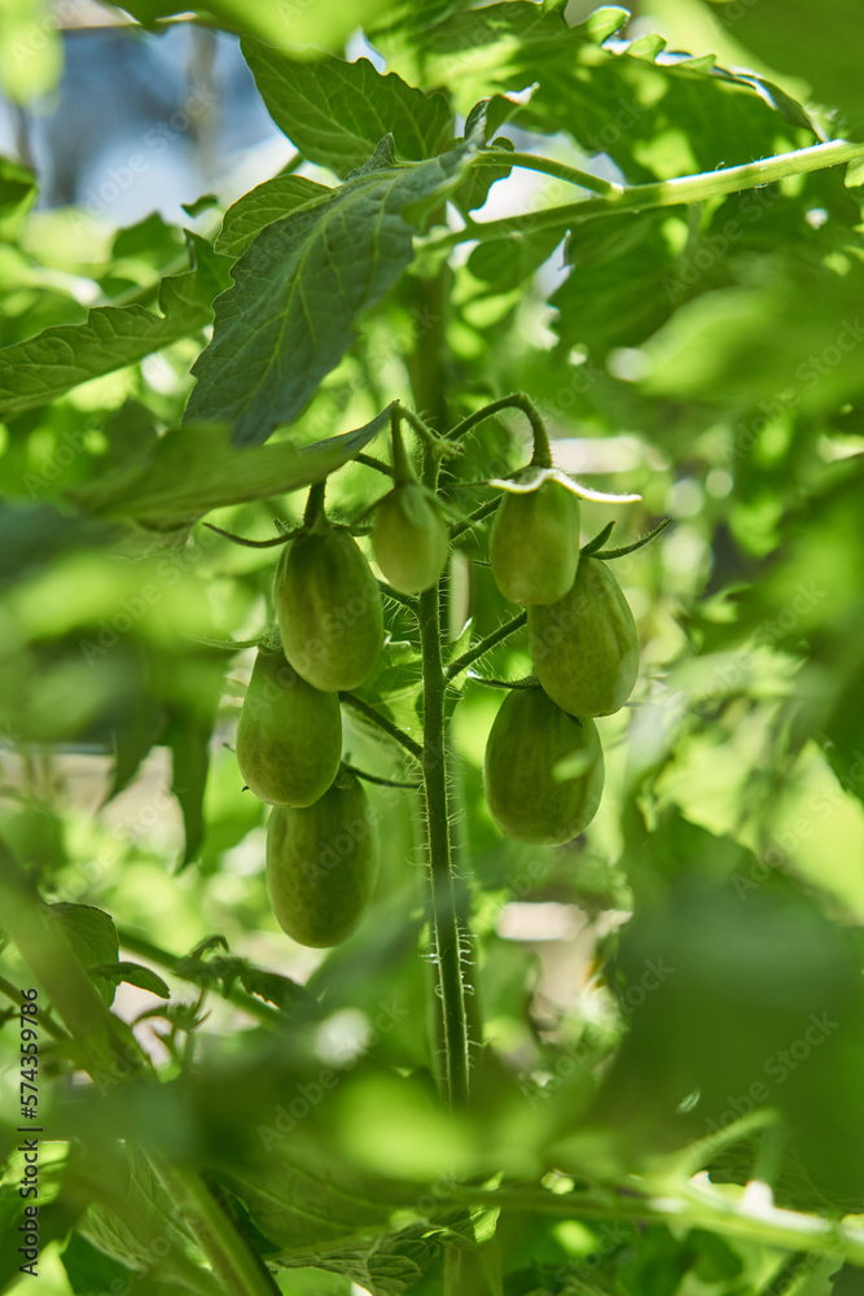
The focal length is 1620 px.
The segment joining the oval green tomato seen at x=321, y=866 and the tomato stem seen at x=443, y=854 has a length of 0.038 meters.
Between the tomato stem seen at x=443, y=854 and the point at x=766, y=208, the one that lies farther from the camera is the point at x=766, y=208.
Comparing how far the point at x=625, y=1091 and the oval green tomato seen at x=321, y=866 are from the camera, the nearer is the point at x=625, y=1091.
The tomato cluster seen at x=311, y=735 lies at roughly 0.354 meters from the camera.
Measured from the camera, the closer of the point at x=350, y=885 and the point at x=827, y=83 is the point at x=827, y=83.
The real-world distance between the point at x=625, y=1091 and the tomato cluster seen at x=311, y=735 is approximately 0.122 meters.
